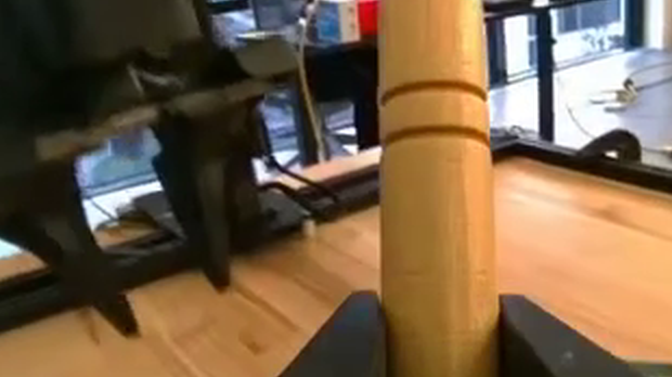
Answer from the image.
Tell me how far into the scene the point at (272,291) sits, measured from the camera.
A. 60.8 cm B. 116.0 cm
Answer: A
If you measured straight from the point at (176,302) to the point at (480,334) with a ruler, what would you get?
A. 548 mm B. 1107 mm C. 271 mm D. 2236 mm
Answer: A
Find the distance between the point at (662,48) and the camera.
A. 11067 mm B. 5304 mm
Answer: B
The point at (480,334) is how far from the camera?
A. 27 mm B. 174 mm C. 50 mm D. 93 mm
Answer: D
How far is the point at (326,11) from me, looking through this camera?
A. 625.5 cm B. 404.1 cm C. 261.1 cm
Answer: C
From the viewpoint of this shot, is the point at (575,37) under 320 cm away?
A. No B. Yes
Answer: A
